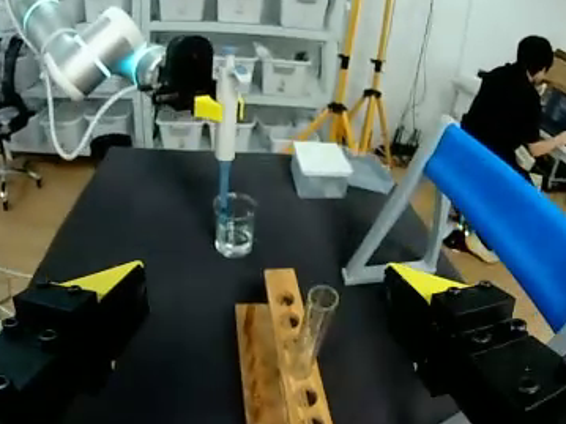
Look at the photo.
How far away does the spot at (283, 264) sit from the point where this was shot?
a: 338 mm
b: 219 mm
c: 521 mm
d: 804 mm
c
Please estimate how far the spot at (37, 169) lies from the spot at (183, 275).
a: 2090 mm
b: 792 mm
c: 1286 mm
a
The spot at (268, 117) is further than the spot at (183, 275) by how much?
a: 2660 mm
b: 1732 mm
b
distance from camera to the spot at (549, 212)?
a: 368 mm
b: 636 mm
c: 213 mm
c
